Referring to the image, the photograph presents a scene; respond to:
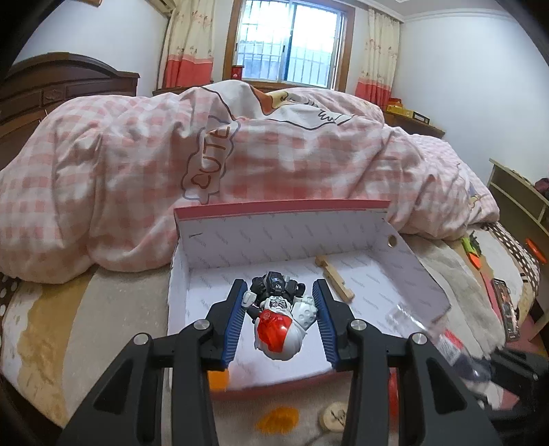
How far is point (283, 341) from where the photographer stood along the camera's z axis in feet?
0.279

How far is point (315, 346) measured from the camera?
0.607 ft

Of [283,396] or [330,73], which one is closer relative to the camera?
[283,396]

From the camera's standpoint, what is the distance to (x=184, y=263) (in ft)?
0.741

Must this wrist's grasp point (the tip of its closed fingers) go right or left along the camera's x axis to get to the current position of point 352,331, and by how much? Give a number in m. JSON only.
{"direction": "right", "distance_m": 0.029}

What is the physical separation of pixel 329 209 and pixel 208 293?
17.3 centimetres

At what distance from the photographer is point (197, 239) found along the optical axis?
0.740 feet

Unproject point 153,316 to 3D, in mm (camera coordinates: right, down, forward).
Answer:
(-137, 95, 187)

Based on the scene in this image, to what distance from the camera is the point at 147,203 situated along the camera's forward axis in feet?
0.701

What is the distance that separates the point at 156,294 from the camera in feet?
0.694

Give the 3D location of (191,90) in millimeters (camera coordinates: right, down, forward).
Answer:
(-135, -215, 250)

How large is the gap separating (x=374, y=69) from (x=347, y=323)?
319.3 cm

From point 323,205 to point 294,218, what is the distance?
0.125 feet

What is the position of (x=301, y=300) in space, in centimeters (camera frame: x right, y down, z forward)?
(1.1, 3.6, 10.5)

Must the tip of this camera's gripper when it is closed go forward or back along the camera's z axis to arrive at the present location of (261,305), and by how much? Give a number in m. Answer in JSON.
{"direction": "back", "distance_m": 0.028}

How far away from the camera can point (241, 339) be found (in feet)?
0.605

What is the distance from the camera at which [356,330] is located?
0.239ft

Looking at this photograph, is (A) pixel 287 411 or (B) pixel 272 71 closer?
(A) pixel 287 411

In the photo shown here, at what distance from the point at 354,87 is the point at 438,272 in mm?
2958

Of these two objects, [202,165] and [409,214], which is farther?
[409,214]

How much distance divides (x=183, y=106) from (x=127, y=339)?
0.287 metres

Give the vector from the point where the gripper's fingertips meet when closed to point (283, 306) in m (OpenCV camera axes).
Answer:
(0.003, 0.003, -0.032)

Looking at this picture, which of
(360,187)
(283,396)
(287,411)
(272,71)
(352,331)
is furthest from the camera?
(272,71)

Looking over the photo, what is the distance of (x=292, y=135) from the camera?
0.252m

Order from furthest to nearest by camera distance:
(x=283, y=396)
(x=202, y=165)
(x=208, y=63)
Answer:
(x=208, y=63) > (x=202, y=165) > (x=283, y=396)

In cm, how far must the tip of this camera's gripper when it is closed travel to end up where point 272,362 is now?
9.6

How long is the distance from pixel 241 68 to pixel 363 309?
2.879 metres
